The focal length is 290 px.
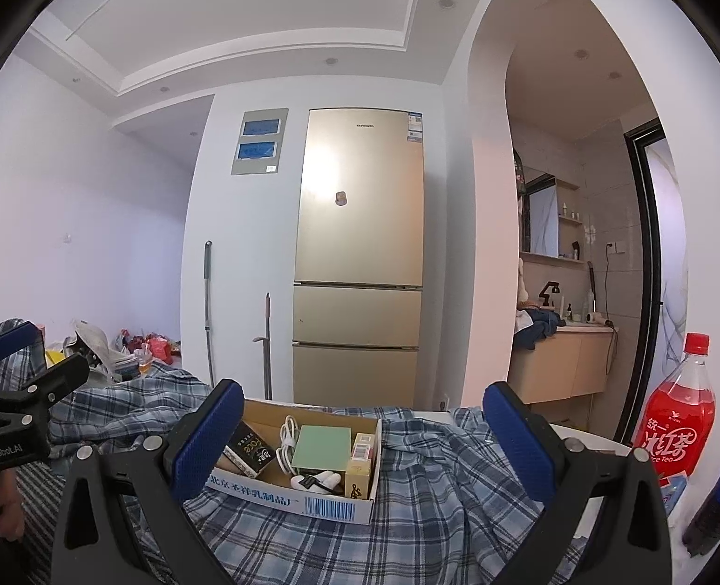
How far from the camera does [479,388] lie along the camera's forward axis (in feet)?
4.07

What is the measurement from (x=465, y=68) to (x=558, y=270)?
1.44 m

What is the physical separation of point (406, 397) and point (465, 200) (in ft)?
3.31

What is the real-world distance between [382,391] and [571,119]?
2.29 meters

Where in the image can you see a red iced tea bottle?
(675, 417)

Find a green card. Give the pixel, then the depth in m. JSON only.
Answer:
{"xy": [322, 445], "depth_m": 0.328}

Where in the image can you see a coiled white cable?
[288, 443]

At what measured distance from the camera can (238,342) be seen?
1.67 m

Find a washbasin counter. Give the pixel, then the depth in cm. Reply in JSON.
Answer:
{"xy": [567, 357], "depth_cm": 121.1}

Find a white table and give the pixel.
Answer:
[591,438]

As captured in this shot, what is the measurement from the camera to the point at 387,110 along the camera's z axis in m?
1.13

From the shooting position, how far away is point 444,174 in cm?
167.3

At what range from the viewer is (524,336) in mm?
1224

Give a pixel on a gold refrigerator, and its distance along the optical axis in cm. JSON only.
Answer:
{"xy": [358, 254], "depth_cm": 114.6}

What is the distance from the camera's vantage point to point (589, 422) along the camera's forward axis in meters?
1.41

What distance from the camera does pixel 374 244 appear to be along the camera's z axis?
1.15m

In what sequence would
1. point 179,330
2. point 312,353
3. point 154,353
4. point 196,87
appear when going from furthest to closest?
point 179,330 → point 154,353 → point 196,87 → point 312,353

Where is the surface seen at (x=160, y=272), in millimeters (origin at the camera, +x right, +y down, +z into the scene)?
(-2399, -253, 2833)

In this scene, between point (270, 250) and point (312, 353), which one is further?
point (270, 250)

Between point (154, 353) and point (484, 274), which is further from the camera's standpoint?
point (154, 353)

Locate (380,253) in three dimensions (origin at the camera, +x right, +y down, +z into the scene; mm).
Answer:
(83, -157, 1147)

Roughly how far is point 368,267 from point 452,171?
2.917 feet

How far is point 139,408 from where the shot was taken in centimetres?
33.4
